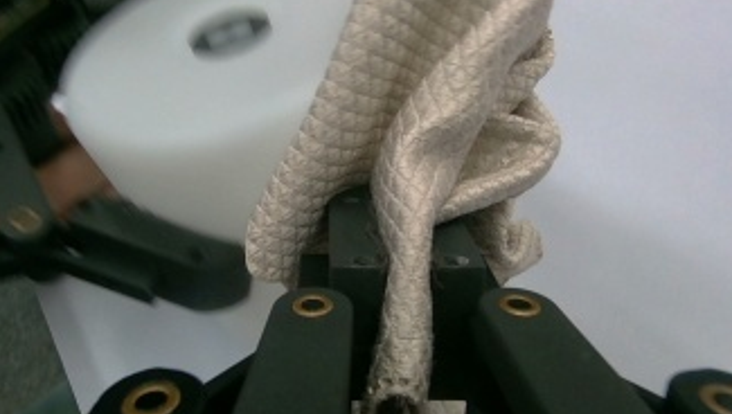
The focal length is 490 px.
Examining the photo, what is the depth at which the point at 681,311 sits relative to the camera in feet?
0.579

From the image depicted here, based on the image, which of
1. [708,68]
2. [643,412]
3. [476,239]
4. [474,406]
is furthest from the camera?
[708,68]

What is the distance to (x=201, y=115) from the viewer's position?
3.25 inches

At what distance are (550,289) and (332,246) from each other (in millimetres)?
135

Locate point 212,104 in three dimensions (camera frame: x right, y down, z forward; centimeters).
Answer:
(-2.7, -1.8, 8.4)

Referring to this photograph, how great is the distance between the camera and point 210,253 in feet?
0.329

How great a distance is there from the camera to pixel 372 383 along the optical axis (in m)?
0.075

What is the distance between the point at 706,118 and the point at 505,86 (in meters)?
0.195

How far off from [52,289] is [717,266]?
0.288 meters

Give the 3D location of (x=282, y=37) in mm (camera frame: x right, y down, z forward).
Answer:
(-16, -32, 91)

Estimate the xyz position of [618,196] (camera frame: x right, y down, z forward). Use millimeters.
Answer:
(107, -4, 212)

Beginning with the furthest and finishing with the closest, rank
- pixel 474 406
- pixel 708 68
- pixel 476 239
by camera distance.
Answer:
pixel 708 68 → pixel 476 239 → pixel 474 406

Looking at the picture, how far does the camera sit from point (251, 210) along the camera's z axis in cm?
9.3

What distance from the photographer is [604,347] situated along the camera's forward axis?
17.4cm

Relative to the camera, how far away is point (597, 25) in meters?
0.292

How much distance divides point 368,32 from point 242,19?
3.2cm

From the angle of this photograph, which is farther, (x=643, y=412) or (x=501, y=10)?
(x=501, y=10)

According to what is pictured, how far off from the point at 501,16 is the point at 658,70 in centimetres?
22.3

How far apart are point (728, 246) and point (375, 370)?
177 mm

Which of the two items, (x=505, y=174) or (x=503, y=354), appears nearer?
(x=503, y=354)

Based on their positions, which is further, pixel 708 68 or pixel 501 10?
pixel 708 68

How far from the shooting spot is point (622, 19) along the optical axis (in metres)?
0.292

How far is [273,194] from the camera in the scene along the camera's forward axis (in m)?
0.089
